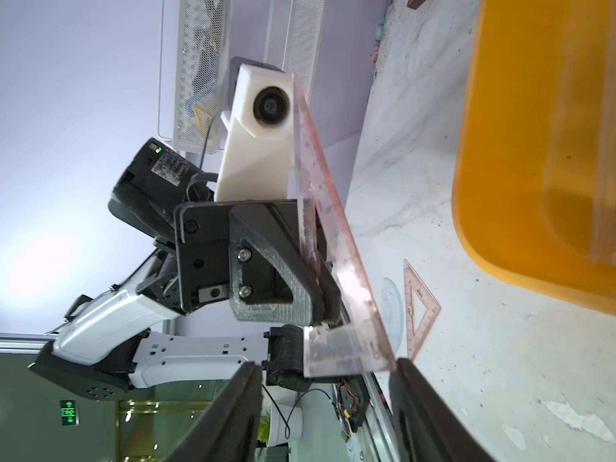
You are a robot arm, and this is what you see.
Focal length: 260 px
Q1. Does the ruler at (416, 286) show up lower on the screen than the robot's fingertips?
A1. No.

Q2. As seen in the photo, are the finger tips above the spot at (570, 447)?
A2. Yes.

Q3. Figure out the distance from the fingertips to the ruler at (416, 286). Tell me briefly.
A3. Estimated at 245mm.

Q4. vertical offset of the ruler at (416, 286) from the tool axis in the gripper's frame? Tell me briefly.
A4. It's 111mm down.

